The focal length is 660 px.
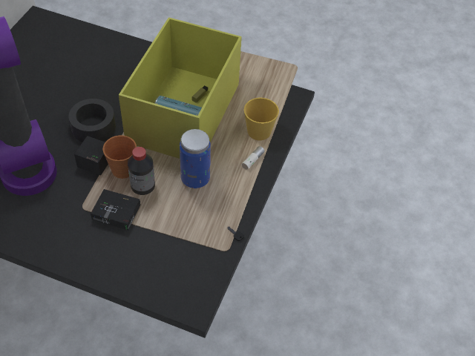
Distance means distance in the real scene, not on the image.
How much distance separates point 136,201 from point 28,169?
0.854ft

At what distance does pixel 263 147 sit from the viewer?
5.508 feet

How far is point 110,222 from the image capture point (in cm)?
150.7

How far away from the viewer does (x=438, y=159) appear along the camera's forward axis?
2572 mm

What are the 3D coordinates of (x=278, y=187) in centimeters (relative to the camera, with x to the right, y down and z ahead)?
(15.3, 3.4, 245.5)

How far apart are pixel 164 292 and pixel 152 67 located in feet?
1.949

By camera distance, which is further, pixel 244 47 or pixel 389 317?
pixel 244 47

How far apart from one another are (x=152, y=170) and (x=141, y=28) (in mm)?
1587

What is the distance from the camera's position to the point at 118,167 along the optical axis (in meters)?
1.553

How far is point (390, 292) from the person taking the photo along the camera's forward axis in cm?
221.0

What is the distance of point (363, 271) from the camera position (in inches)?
88.71

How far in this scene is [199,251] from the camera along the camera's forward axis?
148.9 cm

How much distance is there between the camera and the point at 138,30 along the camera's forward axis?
116.20 inches

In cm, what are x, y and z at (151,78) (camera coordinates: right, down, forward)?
(-22.1, -25.7, 170.5)

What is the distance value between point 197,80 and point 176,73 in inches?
2.54

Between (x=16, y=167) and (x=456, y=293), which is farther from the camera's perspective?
(x=456, y=293)

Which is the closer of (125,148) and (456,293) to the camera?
(125,148)
